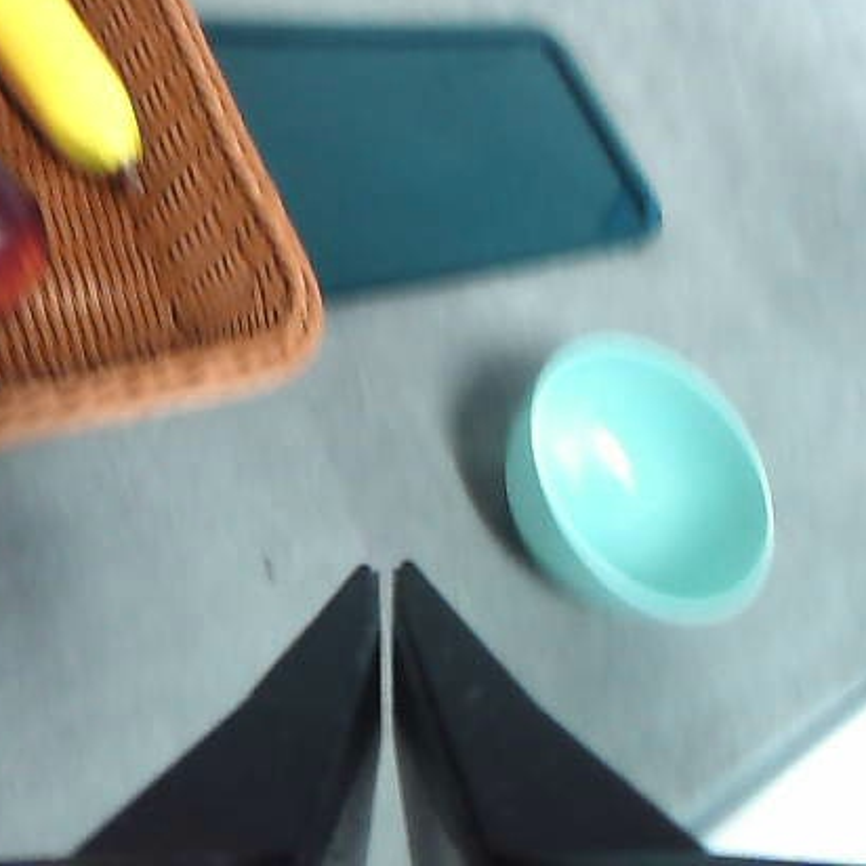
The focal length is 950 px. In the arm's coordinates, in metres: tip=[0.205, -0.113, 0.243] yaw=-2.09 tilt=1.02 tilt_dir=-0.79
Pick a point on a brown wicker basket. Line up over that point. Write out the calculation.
Brown wicker basket: pixel (186, 307)
Going straight down, the gripper lands at: (108, 847)
Error right in the picture ≈ -0.004 m
Error up in the picture ≈ 0.189 m
Picture right, in the arm's axes = (cos(yaw), sin(yaw)) = (cos(-2.09), sin(-2.09)) = (-0.496, -0.868)
Picture up, in the arm's axes = (-sin(yaw), cos(yaw)) = (0.868, -0.496)
Move = error right × picture right + error up × picture up = -0.004 × (-0.496, -0.868) + 0.189 × (0.868, -0.496) = (0.166, -0.090) m
Target = tip + move = (0.205, -0.113) + (0.166, -0.090) = (0.371, -0.203) m
Length of the move = √(0.166² + (-0.090)²) = 0.189 m
Lined up before moving (within 0.02 m)? 0.189 ≥ 0.02, so no
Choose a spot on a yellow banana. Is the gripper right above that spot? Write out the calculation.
Yellow banana: pixel (17, 11)
Going straight down, the gripper lands at: (108, 847)
Error right in the picture ≈ -0.088 m
Error up in the picture ≈ 0.272 m
Picture right, in the arm's axes = (cos(yaw), sin(yaw)) = (cos(-2.09), sin(-2.09)) = (-0.496, -0.868)
Picture up, in the arm's axes = (-sin(yaw), cos(yaw)) = (0.868, -0.496)
Move = error right × picture right + error up × picture up = -0.088 × (-0.496, -0.868) + 0.272 × (0.868, -0.496) = (0.280, -0.059) m
Target = tip + move = (0.205, -0.113) + (0.280, -0.059) = (0.485, -0.172) m
Length of the move = √(0.280² + (-0.059)²) = 0.286 m
Lined up (within 0.02 m)? 0.286 ≥ 0.02, so no
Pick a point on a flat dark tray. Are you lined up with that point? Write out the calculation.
Flat dark tray: pixel (425, 141)
Going straight down, the gripper lands at: (108, 847)
Error right in the picture ≈ 0.109 m
Error up in the picture ≈ 0.338 m
Picture right, in the arm's axes = (cos(yaw), sin(yaw)) = (cos(-2.09), sin(-2.09)) = (-0.496, -0.868)
Picture up, in the arm's axes = (-sin(yaw), cos(yaw)) = (0.868, -0.496)
Move = error right × picture right + error up × picture up = 0.109 × (-0.496, -0.868) + 0.338 × (0.868, -0.496) = (0.239, -0.262) m
Target = tip + move = (0.205, -0.113) + (0.239, -0.262) = (0.444, -0.375) m
Length of the move = √(0.239² + (-0.262)²) = 0.355 m
Lined up (within 0.02 m)? 0.355 ≥ 0.02, so no
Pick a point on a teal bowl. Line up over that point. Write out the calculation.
Teal bowl: pixel (640, 476)
Going straight down, the gripper lands at: (108, 847)
Error right in the picture ≈ 0.227 m
Error up in the picture ≈ 0.173 m
Picture right, in the arm's axes = (cos(yaw), sin(yaw)) = (cos(-2.09), sin(-2.09)) = (-0.496, -0.868)
Picture up, in the arm's axes = (-sin(yaw), cos(yaw)) = (0.868, -0.496)
Move = error right × picture right + error up × picture up = 0.227 × (-0.496, -0.868) + 0.173 × (0.868, -0.496) = (0.038, -0.283) m
Target = tip + move = (0.205, -0.113) + (0.038, -0.283) = (0.243, -0.396) m
Length of the move = √(0.038² + (-0.283)²) = 0.286 m
Lined up before moving (within 0.02 m)? 0.286 ≥ 0.02, so no
